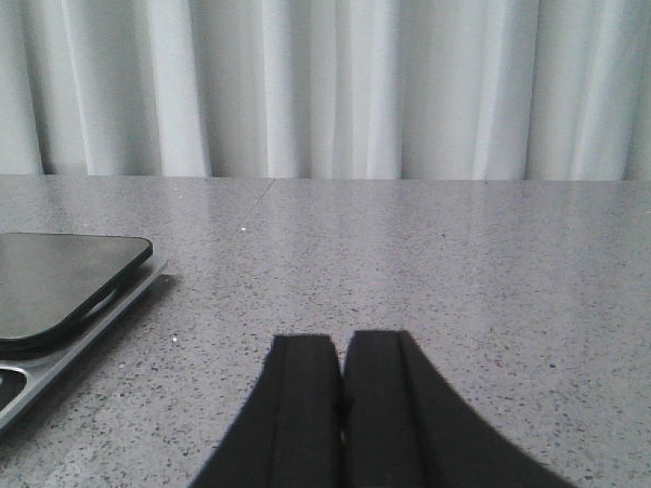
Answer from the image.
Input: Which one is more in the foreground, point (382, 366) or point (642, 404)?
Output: point (382, 366)
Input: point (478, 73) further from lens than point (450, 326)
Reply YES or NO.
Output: YES
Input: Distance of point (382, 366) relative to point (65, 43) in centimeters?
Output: 73.3
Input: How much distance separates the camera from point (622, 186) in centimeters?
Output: 65.9
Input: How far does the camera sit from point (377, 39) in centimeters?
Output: 65.8
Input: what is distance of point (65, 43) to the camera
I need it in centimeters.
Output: 68.2
